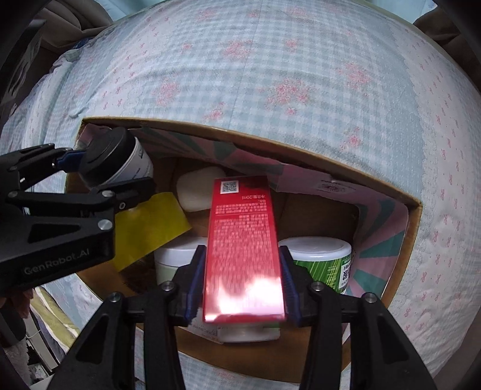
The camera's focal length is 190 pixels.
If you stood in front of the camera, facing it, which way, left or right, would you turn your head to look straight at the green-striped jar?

left

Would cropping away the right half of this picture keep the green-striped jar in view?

no

